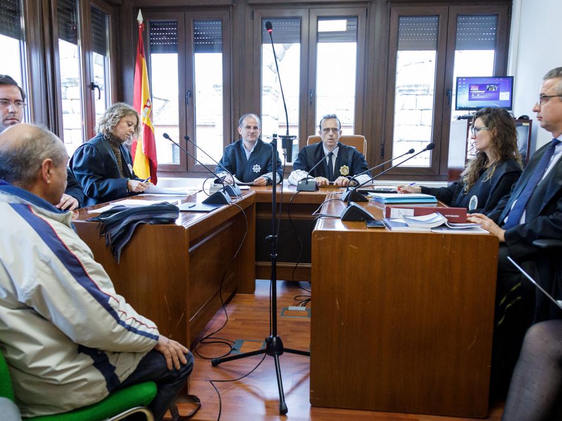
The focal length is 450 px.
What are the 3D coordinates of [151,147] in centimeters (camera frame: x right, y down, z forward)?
(-131, -64, 459)

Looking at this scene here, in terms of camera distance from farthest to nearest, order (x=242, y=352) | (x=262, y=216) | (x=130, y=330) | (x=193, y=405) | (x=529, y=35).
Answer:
(x=529, y=35) → (x=262, y=216) → (x=242, y=352) → (x=193, y=405) → (x=130, y=330)

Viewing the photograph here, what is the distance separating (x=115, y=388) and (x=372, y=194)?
1845mm

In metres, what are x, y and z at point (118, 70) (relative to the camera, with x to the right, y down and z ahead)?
(-1.75, -1.50, 4.89)

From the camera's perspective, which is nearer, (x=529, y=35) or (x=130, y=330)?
(x=130, y=330)

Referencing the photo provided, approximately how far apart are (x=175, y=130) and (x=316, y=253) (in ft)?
12.3

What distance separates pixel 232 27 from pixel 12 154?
13.4 ft

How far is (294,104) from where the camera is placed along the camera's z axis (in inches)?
190

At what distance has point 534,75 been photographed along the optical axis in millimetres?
3997

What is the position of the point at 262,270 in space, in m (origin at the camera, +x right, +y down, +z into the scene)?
(-0.13, 0.44, 3.28)

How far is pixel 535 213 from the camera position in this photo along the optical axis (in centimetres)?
174

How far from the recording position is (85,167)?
2.58 metres

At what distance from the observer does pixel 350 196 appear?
2.40m

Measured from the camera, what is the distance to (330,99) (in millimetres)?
4775

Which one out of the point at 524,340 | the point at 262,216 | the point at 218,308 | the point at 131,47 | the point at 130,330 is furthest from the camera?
the point at 131,47

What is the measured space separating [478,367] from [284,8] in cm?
408

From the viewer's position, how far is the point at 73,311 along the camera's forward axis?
1001mm

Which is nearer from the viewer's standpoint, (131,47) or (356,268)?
(356,268)

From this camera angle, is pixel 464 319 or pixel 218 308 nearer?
pixel 464 319

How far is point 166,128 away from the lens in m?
5.00

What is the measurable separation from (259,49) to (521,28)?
257cm

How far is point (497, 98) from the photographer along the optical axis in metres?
4.31

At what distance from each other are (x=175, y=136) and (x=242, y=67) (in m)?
1.03
